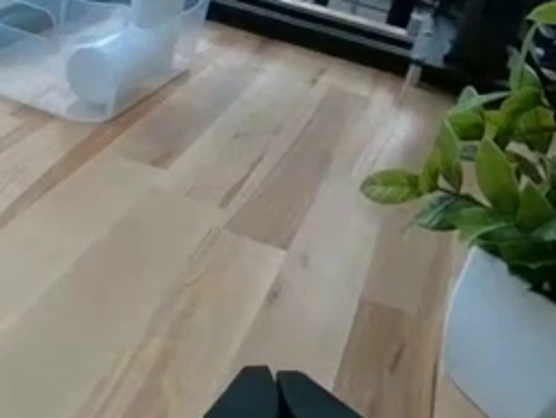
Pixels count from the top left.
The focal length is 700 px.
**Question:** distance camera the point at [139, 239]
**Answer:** Looks like 37.9 cm.

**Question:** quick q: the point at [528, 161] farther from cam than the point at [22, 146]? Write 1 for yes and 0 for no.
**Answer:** 0

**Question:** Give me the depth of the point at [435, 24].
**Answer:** It's about 80.4 cm away.

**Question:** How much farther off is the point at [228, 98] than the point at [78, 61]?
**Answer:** Estimated 11.7 cm.

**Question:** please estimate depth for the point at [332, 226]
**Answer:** Somewhere near 43.9 cm.

